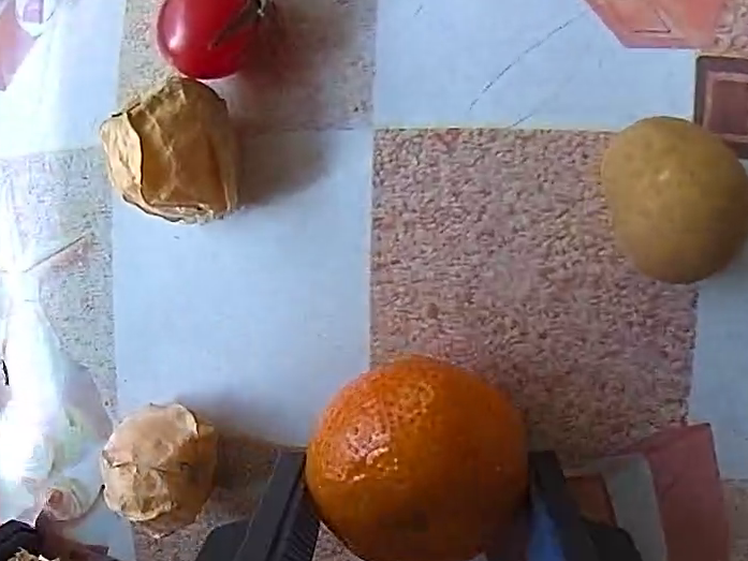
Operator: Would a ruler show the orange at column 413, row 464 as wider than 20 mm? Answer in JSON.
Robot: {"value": true}
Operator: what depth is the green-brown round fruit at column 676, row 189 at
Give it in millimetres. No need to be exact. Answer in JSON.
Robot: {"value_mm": 106}
